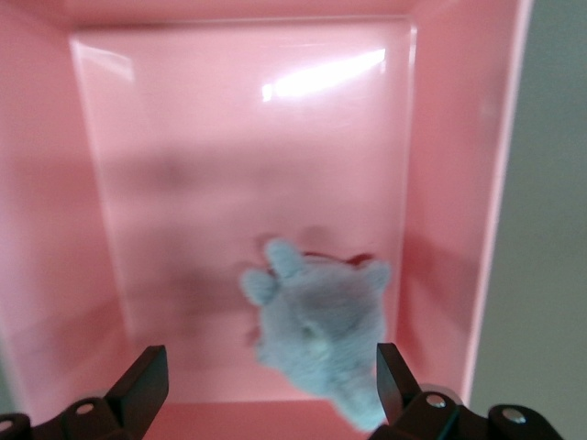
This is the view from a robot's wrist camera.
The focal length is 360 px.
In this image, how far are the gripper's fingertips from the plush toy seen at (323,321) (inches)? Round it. 2in
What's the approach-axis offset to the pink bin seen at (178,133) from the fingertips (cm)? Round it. 9cm
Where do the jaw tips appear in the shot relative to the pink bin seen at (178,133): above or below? below
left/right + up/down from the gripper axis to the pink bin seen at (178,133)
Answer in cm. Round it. 7cm to the left / 11cm up
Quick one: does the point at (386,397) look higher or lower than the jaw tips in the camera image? lower
